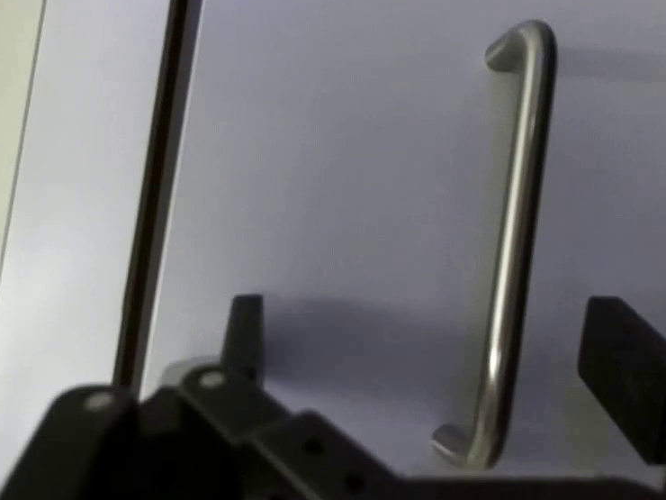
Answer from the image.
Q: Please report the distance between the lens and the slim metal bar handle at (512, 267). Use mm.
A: 141
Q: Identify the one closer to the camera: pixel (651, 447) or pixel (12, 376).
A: pixel (651, 447)
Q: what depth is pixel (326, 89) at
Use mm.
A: 168
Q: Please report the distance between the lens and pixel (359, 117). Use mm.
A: 169
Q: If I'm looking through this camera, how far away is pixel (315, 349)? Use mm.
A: 164
